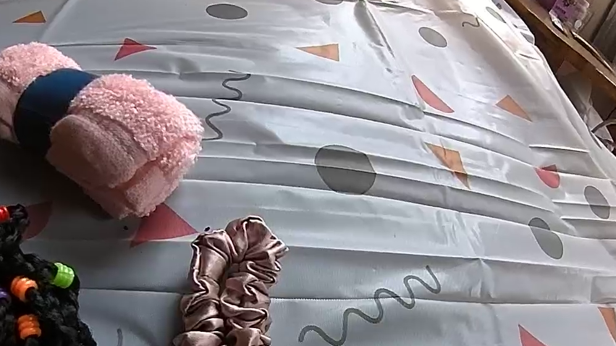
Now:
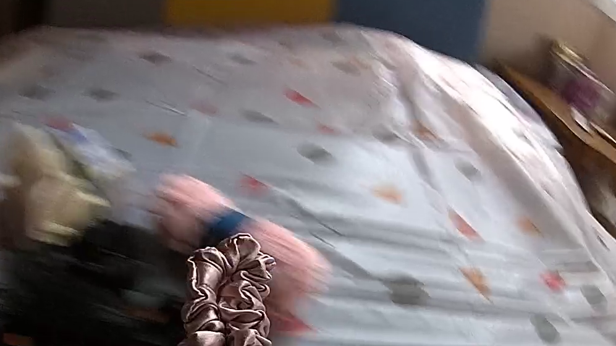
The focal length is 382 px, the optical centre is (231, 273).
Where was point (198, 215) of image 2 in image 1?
[23, 83]
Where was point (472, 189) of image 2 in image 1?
[439, 57]
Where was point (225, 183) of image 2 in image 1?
[94, 49]
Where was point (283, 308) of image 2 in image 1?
[136, 198]
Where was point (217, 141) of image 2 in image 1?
[101, 10]
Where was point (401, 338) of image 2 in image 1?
[340, 238]
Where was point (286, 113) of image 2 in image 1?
out of view
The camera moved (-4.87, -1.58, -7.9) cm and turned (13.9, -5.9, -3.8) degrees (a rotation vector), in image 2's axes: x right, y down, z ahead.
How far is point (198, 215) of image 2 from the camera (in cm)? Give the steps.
Same point in image 1: (23, 83)
Lens distortion: too large to triangulate
Depth: about 23.9 cm
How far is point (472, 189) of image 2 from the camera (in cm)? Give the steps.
Same point in image 1: (439, 57)
Lens distortion: too large to triangulate
Depth: about 33.2 cm
